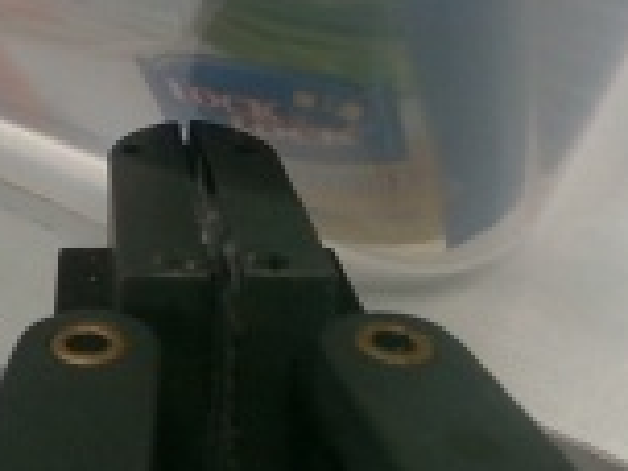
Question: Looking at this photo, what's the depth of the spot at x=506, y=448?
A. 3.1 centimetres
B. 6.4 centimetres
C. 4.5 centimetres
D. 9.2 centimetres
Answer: B

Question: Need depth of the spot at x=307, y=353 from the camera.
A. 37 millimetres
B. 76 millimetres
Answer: B

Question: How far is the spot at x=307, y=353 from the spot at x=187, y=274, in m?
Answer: 0.012 metres.

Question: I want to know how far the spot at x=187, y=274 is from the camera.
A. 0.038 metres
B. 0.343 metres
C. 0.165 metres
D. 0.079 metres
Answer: D

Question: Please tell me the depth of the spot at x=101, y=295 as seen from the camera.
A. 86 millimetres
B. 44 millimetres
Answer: A

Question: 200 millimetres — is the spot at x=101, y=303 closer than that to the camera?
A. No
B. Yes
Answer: B

